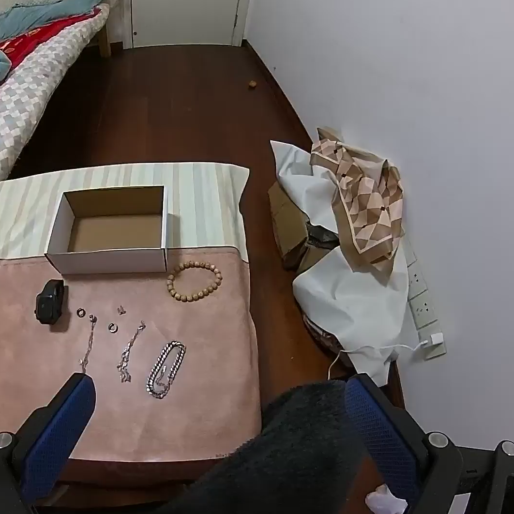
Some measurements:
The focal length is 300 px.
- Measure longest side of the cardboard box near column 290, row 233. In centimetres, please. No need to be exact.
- 24 cm end to end.
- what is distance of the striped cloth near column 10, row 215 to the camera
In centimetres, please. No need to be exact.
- The camera is 47 cm from the striped cloth near column 10, row 215.
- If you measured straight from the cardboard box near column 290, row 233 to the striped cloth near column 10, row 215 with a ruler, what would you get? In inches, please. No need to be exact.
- approx 29 in
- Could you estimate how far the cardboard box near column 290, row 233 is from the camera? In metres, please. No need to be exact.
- Estimated at 0.88 m.
